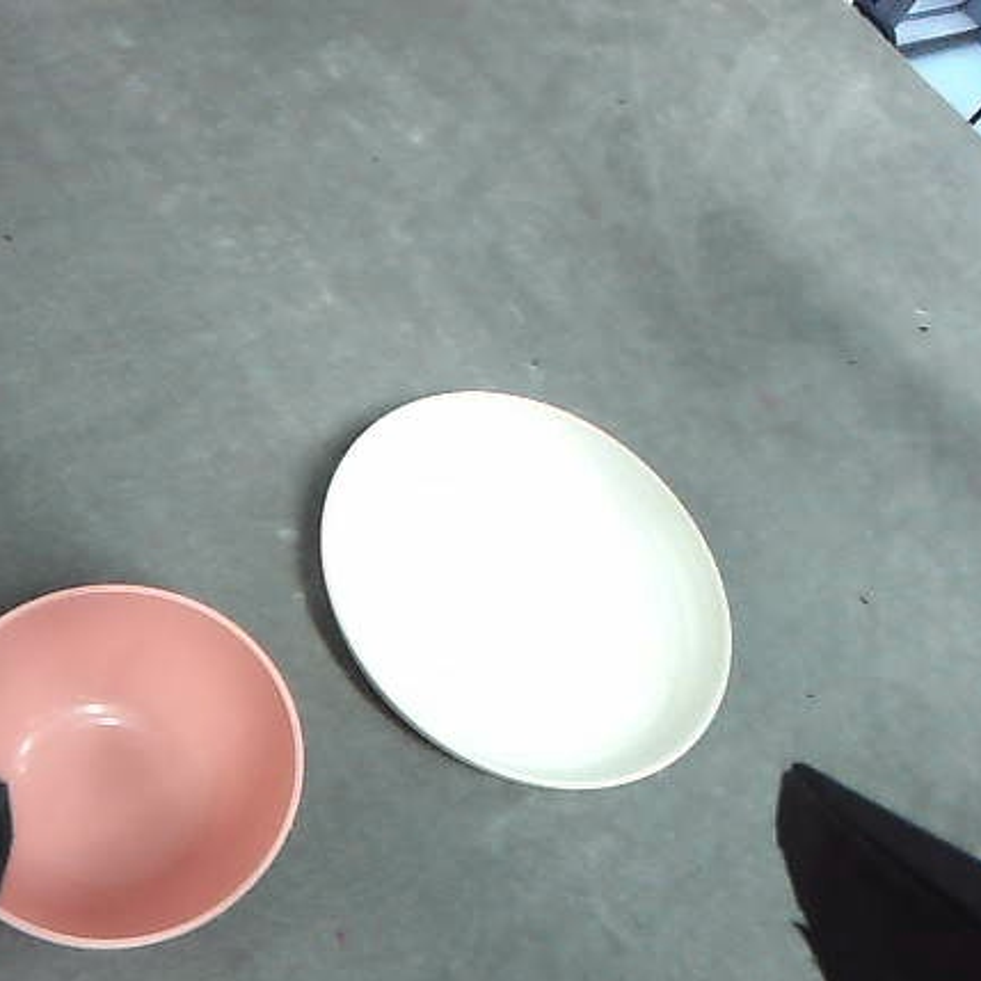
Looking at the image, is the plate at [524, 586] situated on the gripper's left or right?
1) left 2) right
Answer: 2
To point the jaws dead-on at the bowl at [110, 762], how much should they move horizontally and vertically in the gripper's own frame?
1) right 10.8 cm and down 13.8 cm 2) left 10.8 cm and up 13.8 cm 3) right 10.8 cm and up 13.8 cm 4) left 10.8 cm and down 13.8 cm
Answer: 4
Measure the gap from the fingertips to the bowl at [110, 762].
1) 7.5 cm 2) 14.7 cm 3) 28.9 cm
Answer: 3
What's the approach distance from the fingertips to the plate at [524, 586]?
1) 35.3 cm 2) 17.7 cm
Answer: 1
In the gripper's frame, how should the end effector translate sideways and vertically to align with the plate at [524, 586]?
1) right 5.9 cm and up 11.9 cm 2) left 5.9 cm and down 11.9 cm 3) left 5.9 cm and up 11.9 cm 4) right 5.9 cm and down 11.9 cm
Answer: 4
